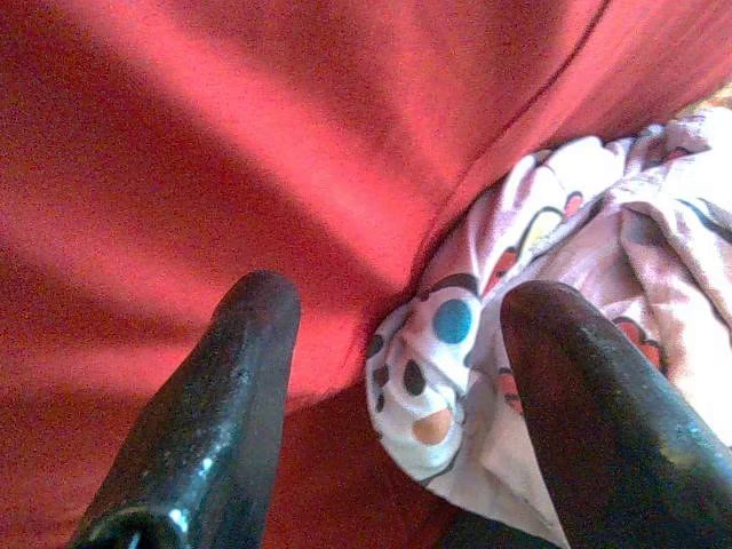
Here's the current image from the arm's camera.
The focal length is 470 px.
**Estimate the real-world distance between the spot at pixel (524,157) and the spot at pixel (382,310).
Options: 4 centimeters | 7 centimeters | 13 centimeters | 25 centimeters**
13 centimeters

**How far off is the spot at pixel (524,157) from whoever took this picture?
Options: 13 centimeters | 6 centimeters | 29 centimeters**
29 centimeters

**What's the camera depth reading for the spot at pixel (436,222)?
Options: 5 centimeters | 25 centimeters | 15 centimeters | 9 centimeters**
25 centimeters

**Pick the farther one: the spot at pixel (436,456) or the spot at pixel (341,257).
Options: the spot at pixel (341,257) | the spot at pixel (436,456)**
the spot at pixel (436,456)

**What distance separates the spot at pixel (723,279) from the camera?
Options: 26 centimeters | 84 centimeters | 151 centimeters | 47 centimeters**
26 centimeters

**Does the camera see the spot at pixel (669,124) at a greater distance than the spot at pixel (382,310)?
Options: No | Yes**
Yes

